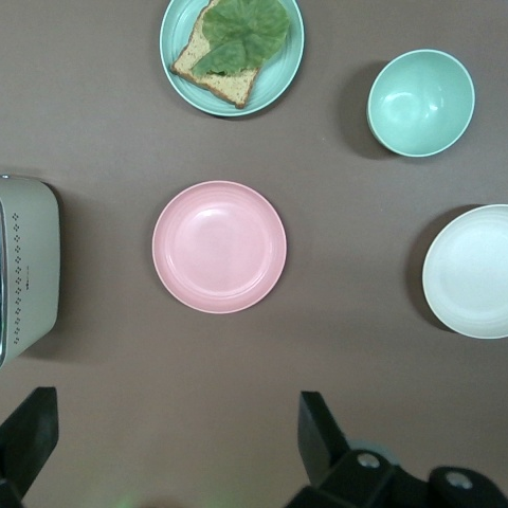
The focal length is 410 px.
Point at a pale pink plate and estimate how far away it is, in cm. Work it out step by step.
Pixel: (219, 247)
Opposite edges: (151, 247), (286, 247)
Size in the image = 286 - 151 = 135 px
True size ~ 20.2 cm
Distance from the camera = focal length * true size / size in the image = 410 * 20.2 / 135 = 61.3 cm
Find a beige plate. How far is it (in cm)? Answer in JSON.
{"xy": [485, 271], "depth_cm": 59.8}
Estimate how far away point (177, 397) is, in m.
0.67
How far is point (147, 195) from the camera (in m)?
0.63
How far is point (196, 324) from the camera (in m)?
0.65
